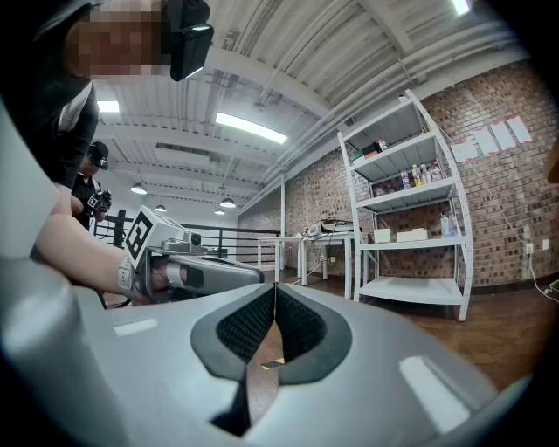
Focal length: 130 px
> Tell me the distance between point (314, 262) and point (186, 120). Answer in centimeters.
My estimate is 364 cm.
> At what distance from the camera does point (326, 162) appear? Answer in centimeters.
Estimated at 227 cm.
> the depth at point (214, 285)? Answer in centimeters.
I'd say 12 cm.
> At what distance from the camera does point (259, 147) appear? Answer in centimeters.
Its depth is about 280 cm.
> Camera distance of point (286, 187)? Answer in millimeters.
Somewhere near 3408 mm.
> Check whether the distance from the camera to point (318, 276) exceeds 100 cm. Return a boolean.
true
